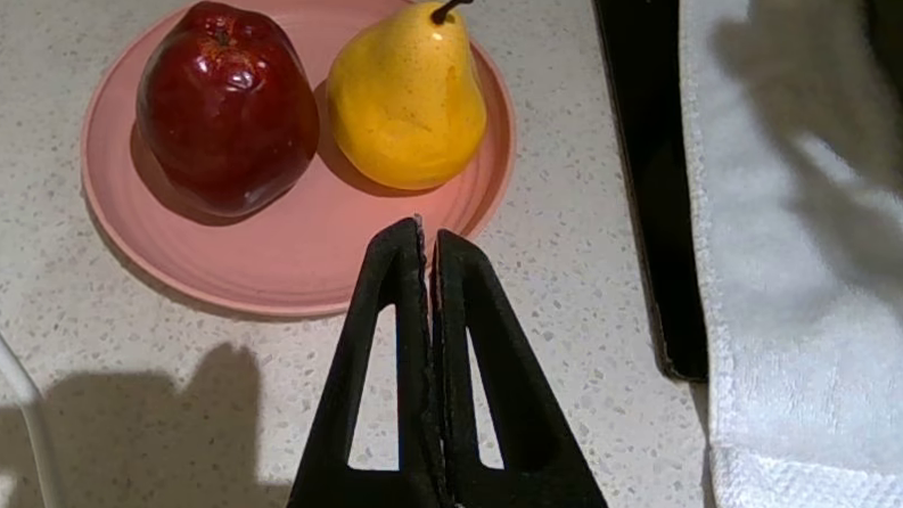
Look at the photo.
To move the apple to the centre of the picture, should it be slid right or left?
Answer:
Right.
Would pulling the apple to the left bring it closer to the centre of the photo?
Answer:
No.
